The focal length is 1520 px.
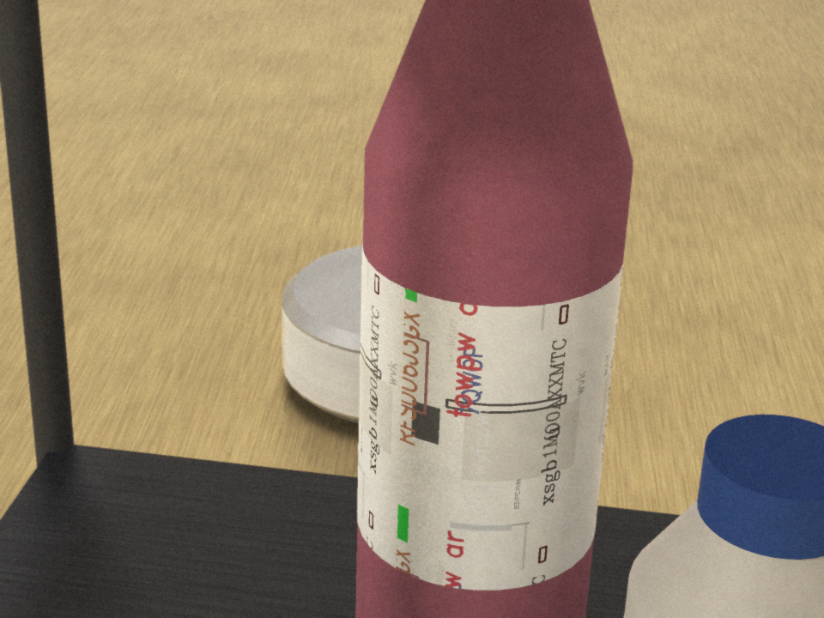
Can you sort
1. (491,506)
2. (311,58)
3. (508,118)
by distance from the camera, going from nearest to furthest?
(508,118) → (491,506) → (311,58)

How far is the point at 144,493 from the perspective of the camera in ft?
1.510

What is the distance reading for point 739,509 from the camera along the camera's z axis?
0.918 feet

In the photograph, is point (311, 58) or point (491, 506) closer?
point (491, 506)

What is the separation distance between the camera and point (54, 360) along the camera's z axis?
0.465 meters

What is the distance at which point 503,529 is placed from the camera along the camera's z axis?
35.1 cm

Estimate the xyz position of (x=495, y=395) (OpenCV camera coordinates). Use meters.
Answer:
(0.018, 0.019, 0.335)

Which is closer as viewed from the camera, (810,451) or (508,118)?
(810,451)

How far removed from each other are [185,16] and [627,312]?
0.451 m

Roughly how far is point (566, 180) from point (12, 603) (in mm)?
200

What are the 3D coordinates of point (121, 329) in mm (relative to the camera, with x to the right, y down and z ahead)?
(-112, 8, 586)

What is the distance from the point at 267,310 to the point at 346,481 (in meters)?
0.150

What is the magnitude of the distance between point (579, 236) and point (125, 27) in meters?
0.664

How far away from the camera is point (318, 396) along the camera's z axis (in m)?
0.530

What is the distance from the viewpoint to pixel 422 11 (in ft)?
1.062

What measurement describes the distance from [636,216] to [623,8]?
13.60 inches

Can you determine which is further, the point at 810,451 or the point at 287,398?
the point at 287,398

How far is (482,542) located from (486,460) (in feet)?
0.074

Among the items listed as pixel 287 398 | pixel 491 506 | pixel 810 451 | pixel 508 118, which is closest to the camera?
pixel 810 451

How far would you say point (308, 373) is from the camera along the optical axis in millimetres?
530

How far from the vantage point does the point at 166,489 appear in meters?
0.462

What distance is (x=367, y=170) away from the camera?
0.335 m

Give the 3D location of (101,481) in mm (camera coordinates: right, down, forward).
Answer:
(-95, 53, 465)
